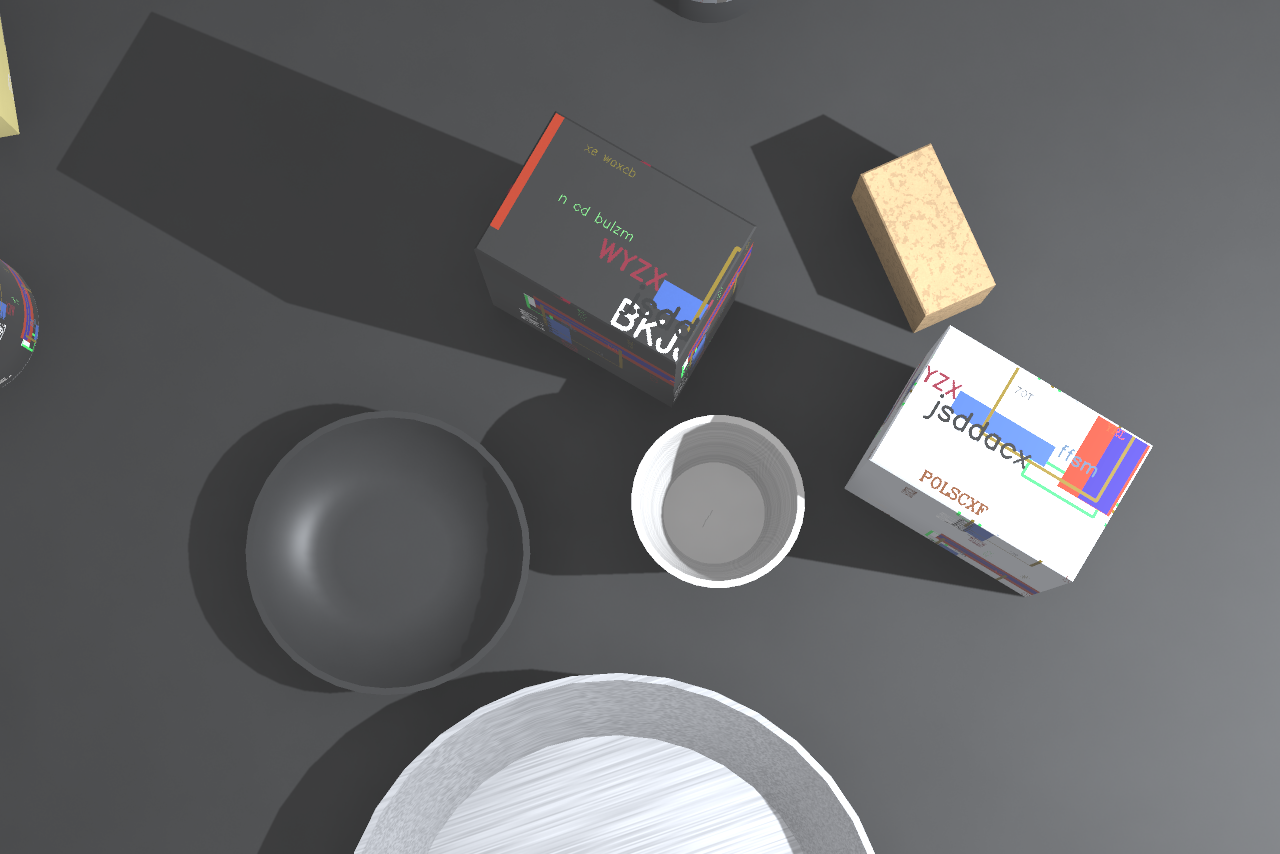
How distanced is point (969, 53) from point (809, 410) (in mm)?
179

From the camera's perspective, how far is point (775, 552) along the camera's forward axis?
4.367ft

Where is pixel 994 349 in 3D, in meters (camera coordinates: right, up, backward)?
(0.160, 0.035, -1.411)

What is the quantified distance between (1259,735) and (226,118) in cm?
54.1

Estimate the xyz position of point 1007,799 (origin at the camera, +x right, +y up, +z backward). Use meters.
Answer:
(0.164, -0.166, -1.392)

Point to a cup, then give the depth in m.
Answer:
(718,501), 1.400 m

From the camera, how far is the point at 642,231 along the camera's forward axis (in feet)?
4.09

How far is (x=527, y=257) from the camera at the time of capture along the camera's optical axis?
1.24 meters

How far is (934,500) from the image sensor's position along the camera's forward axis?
1.25 metres

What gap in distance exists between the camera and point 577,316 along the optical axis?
1270 millimetres

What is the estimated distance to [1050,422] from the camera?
49.28 inches

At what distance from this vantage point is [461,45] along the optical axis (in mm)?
1424

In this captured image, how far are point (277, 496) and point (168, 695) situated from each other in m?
0.10

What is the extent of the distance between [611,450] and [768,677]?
0.406ft

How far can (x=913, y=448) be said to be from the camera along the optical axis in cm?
125.1
